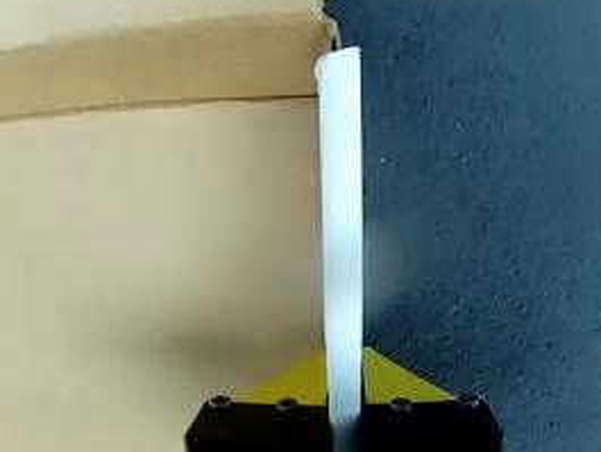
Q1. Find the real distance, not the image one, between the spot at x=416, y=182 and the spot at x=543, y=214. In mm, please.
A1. About 32 millimetres

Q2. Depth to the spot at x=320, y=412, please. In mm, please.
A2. About 75 millimetres

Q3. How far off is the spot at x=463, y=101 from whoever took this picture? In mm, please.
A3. About 101 millimetres

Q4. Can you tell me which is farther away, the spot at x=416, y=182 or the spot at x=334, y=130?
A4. The spot at x=416, y=182

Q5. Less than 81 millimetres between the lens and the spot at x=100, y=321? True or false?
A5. False

